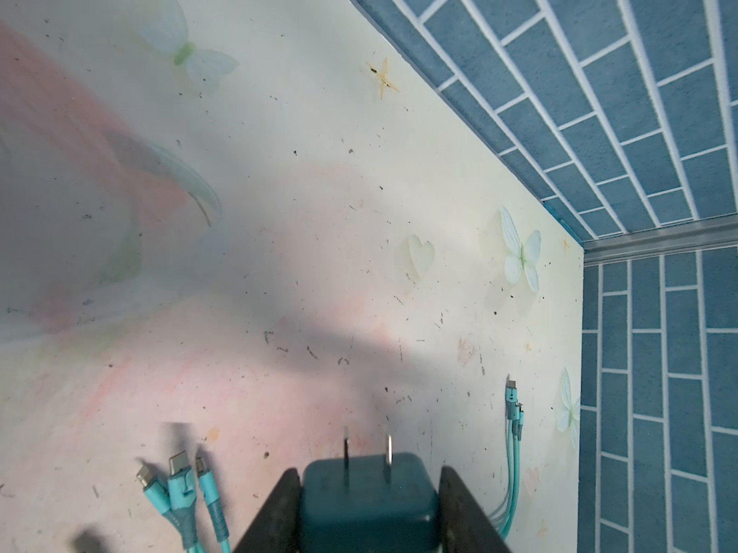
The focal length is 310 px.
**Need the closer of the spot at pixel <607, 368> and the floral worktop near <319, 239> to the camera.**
The floral worktop near <319, 239>

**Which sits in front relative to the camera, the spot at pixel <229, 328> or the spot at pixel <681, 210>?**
The spot at pixel <229, 328>

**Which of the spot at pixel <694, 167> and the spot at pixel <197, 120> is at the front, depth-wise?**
The spot at pixel <197, 120>

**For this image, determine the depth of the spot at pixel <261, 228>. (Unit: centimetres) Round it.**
Roughly 19 centimetres

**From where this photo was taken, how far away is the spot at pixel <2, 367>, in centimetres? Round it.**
Roughly 12 centimetres

